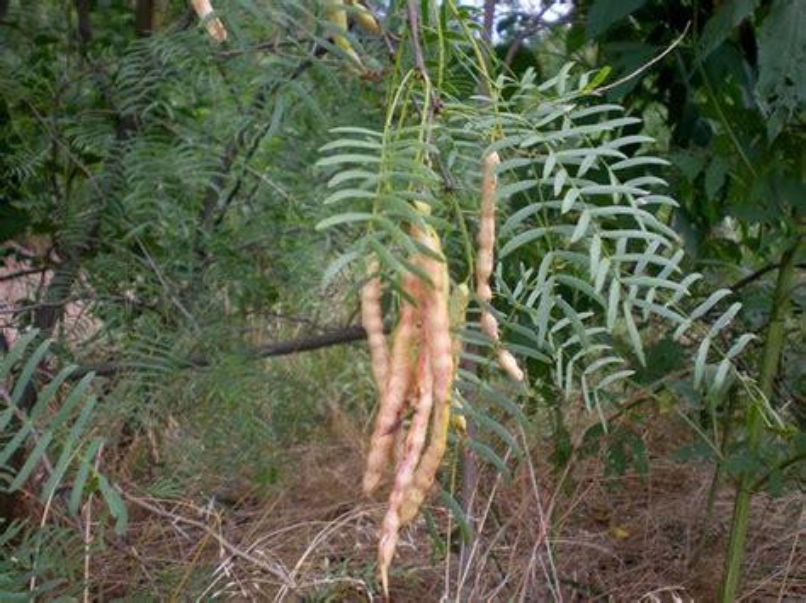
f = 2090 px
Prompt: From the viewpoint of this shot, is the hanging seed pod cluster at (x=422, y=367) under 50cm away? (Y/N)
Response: N

